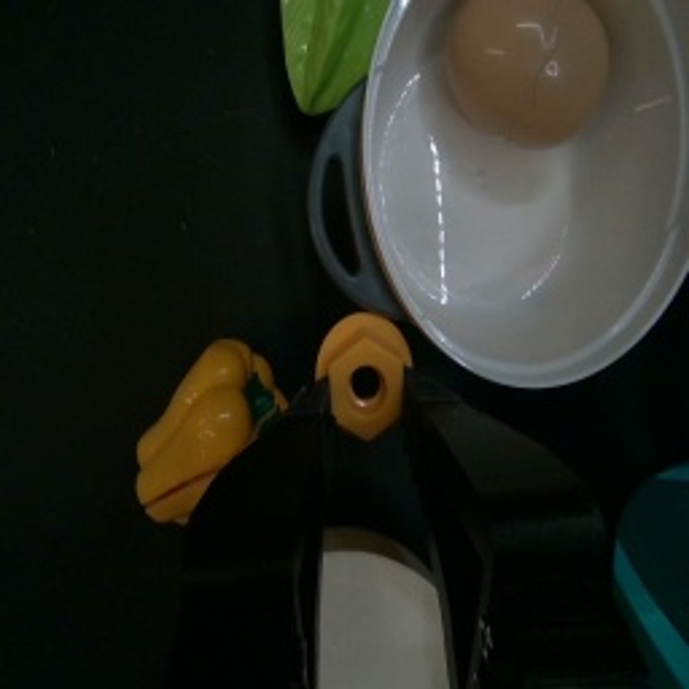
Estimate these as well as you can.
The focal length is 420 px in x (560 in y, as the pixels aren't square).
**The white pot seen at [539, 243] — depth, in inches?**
Estimated at 7.5 inches.

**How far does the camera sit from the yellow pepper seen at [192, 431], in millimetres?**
I'd say 156 millimetres.

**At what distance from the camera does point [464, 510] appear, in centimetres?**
It's 8.5 centimetres away.

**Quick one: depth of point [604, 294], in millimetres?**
Close to 158 millimetres.

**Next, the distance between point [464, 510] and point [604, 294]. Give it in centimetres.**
roughly 11.0 centimetres

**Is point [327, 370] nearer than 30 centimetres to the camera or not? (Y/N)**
Y

